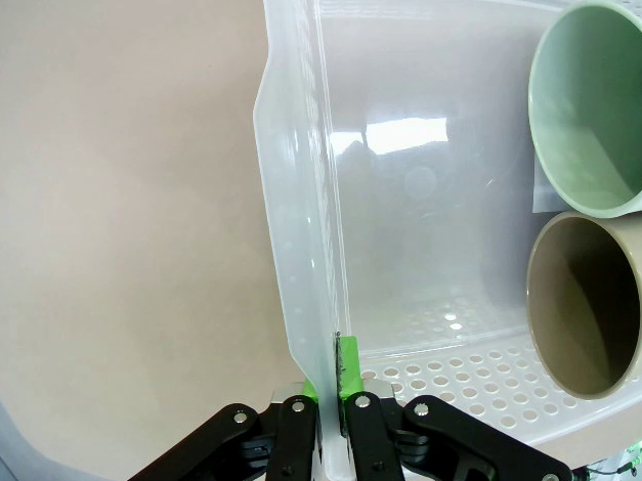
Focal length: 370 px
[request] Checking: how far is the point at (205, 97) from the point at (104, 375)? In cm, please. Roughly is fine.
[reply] Roughly 23 cm in a straight line.
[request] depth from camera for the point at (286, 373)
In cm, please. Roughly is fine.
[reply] 23 cm or so.
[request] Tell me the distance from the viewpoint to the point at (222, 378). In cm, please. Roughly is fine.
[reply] About 24 cm.
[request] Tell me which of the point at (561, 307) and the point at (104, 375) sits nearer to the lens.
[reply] I'd say the point at (561, 307).
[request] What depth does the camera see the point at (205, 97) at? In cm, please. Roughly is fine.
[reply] Around 18 cm.
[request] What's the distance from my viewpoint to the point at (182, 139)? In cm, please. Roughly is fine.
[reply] I'd estimate 19 cm.
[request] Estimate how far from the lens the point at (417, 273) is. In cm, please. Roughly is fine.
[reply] Roughly 19 cm from the viewpoint.
